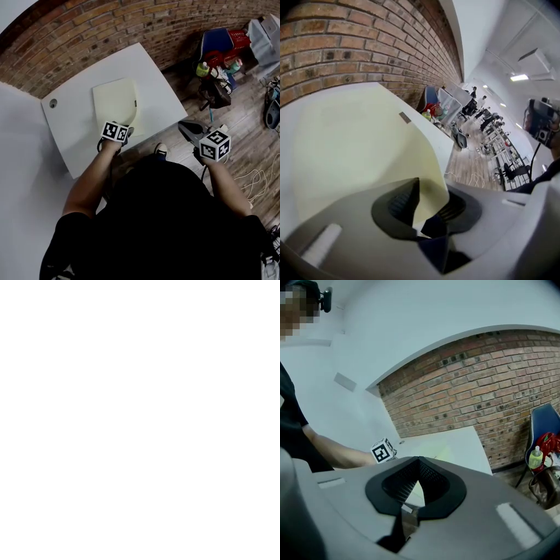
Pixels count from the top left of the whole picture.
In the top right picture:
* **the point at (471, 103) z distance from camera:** 2.85 metres
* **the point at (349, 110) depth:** 0.22 metres
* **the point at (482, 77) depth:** 2.88 metres
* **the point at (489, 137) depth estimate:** 3.73 metres
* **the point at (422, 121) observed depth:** 0.38 metres
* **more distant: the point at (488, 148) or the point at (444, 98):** the point at (488, 148)
